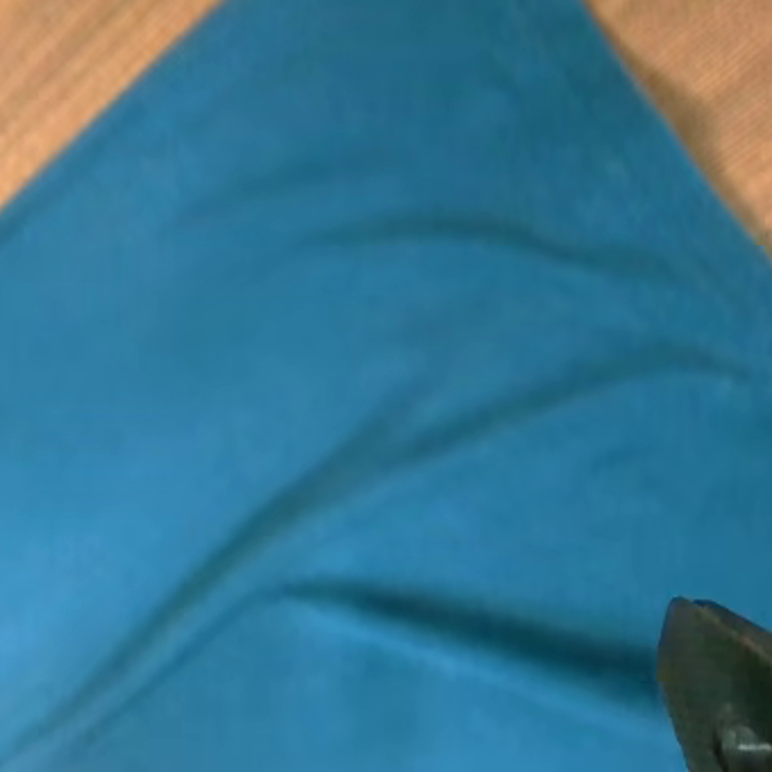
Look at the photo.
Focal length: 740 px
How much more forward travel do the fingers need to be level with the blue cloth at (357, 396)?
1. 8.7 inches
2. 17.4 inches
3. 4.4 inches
1

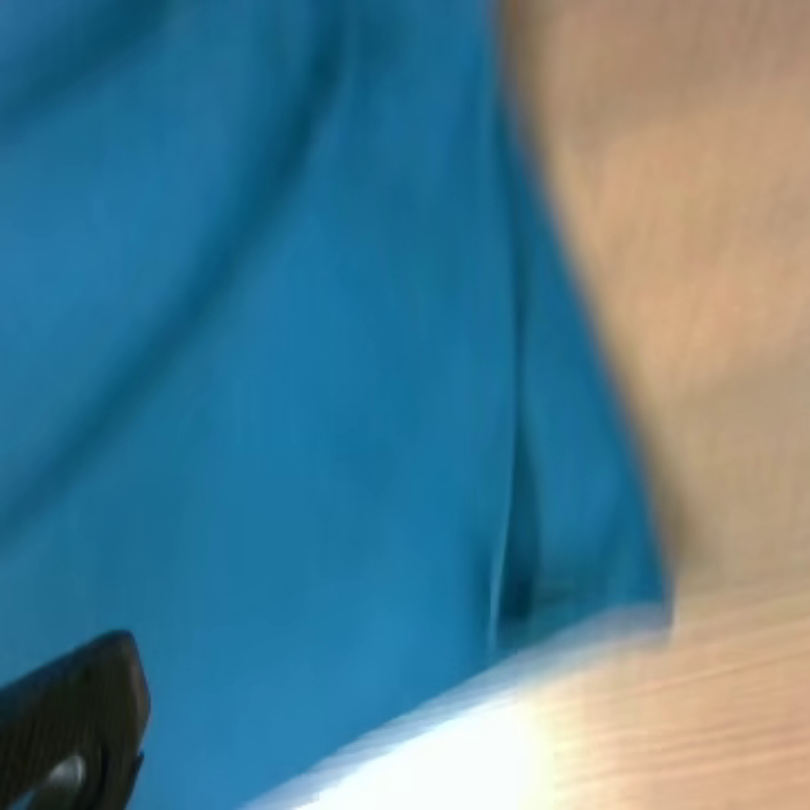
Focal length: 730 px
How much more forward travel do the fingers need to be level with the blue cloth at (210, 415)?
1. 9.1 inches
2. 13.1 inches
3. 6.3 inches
1

